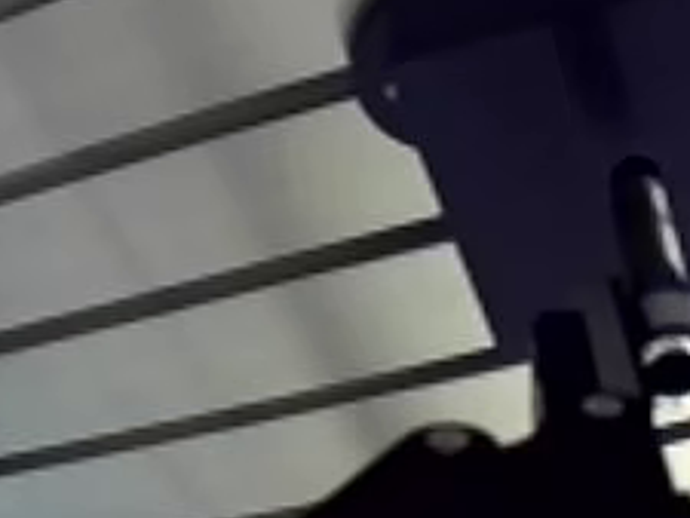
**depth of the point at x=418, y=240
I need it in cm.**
Looks like 32.2 centimetres.

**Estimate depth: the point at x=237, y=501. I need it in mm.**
The point at x=237, y=501 sits about 391 millimetres away.

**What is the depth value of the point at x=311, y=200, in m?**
0.312 metres or so.

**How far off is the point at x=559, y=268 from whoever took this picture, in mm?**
The depth is 231 millimetres.

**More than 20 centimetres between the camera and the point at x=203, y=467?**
yes

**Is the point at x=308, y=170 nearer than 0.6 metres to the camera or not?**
yes

